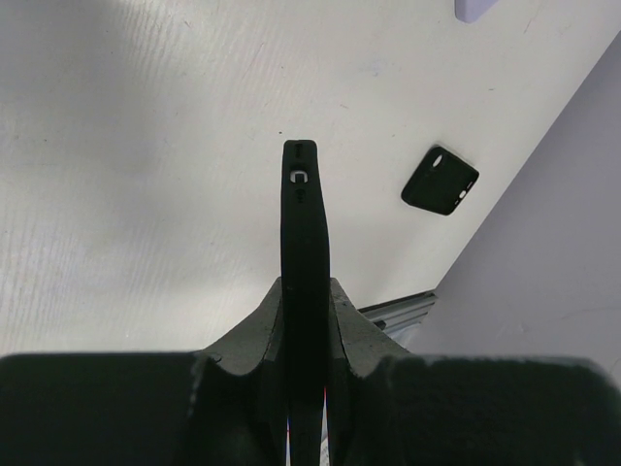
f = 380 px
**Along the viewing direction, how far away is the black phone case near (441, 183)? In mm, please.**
480 millimetres

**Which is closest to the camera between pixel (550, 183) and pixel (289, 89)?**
Pixel (289, 89)

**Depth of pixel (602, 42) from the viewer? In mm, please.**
549 millimetres

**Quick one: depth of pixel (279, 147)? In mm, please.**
285 millimetres

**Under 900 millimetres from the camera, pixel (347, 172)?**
Yes

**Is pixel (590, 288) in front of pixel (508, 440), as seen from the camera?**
No

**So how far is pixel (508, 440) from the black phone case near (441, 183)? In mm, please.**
482 millimetres

